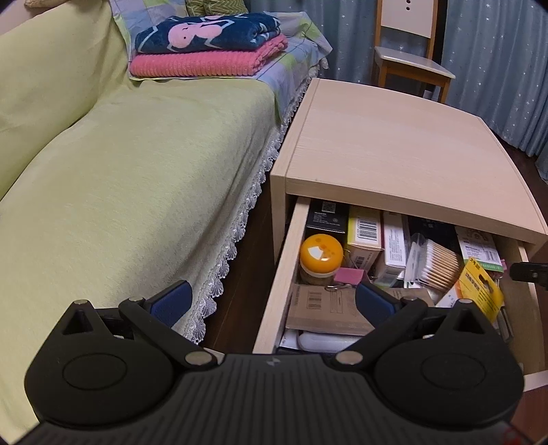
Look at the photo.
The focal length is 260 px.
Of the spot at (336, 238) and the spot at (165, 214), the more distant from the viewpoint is the spot at (165, 214).
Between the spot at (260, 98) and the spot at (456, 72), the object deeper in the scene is the spot at (456, 72).
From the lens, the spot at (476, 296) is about 22.5 centimetres away.
